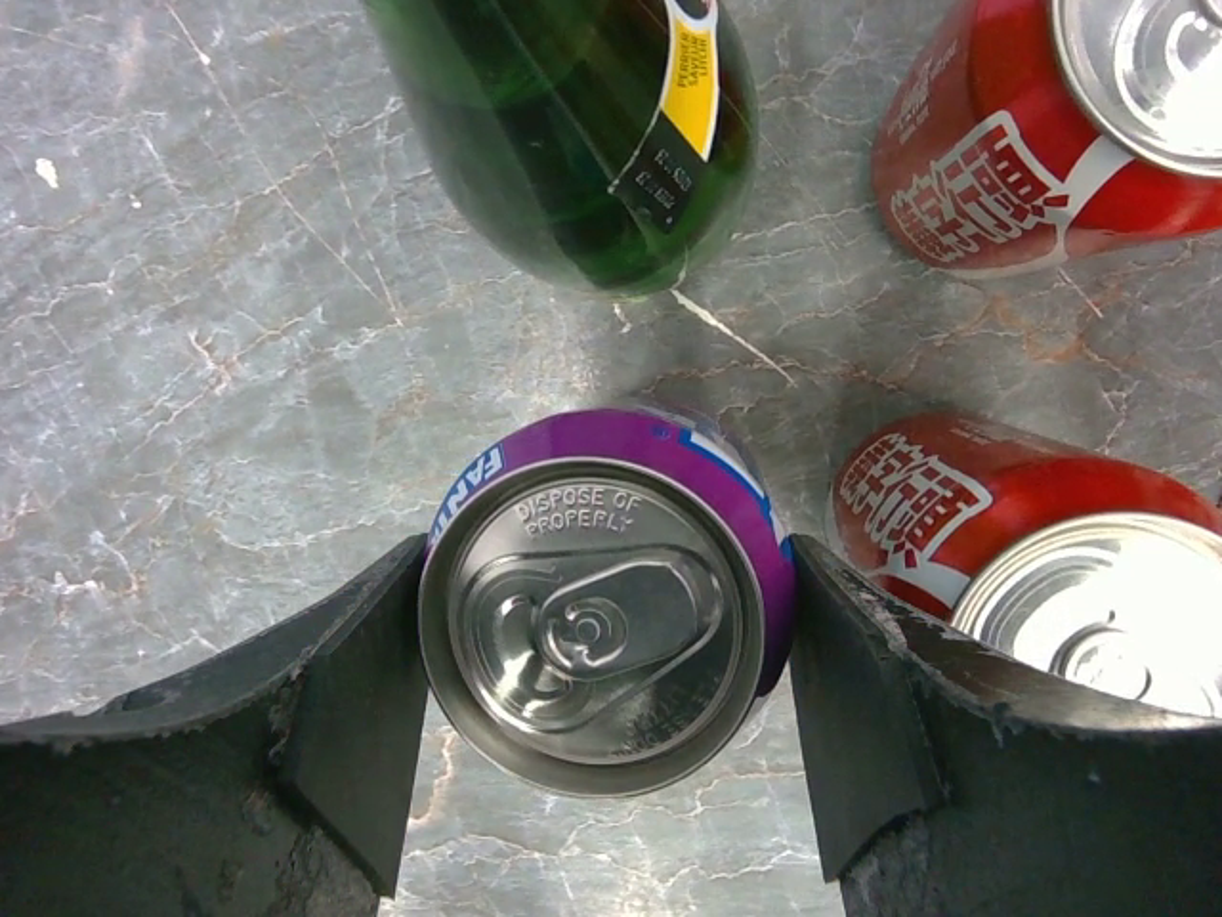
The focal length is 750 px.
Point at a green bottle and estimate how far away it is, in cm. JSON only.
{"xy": [587, 125], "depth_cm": 10.0}
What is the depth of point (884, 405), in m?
0.226
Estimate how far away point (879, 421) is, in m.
0.227
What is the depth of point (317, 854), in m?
0.083
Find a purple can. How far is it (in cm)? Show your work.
Pixel: (608, 581)
Edges: (582, 410), (632, 793)
Size in the image = sqrt((632 - 582)^2 + (793 - 410)^2) = 386 px
Real size ≈ 6.2 cm
Depth = focal length * real size / size in the image = 750 * 6.2 / 386 = 12.0 cm
